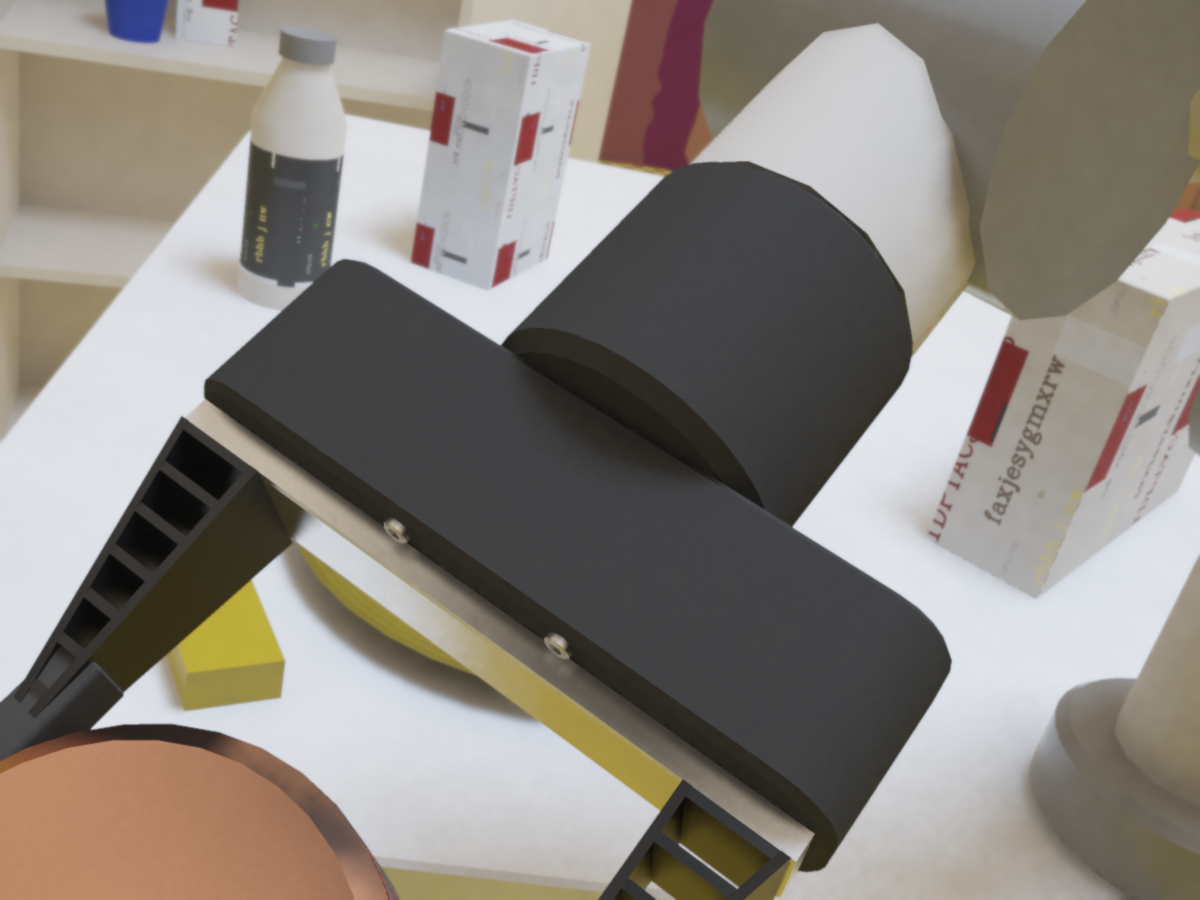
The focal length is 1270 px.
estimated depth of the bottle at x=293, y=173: 27.5 inches.
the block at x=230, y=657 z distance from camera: 17.1 inches.
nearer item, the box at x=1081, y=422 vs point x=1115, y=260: Point x=1115, y=260.
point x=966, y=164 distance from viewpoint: 9.4 inches.
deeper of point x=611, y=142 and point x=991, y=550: Point x=611, y=142.
